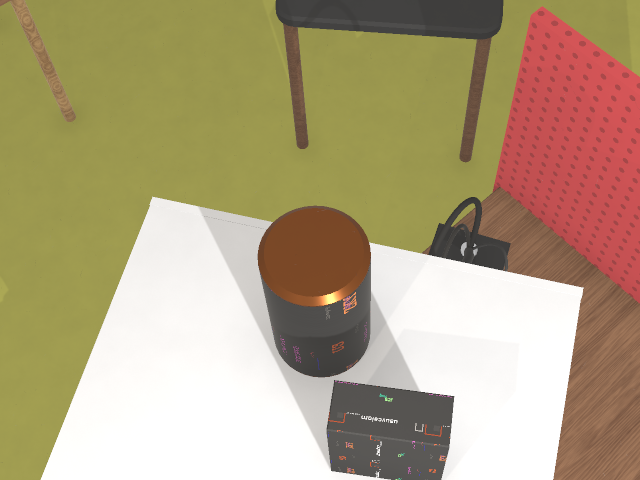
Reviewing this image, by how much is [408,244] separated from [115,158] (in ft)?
2.36

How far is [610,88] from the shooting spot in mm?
1128

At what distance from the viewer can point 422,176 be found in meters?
2.24

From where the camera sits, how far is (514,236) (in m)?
1.44

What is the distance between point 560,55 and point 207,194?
3.979 feet

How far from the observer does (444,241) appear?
1.27 meters

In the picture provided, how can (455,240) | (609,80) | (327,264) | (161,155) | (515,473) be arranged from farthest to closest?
(161,155) > (455,240) > (609,80) > (515,473) > (327,264)

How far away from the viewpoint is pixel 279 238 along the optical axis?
1.869ft

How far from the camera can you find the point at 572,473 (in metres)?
1.27

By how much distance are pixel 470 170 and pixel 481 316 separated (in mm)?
1599

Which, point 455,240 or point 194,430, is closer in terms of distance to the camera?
point 194,430

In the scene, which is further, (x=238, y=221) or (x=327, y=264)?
(x=238, y=221)

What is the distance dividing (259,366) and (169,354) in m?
0.06

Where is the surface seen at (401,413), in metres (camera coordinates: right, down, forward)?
(0.046, 0.098, 0.553)

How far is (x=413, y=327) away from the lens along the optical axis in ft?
2.20

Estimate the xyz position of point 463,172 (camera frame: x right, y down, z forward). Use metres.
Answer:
(0.329, -0.155, 2.239)

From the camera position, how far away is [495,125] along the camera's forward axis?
2.30 metres

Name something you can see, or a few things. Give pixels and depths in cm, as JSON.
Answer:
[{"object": "box", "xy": [388, 432], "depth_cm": 54.8}]
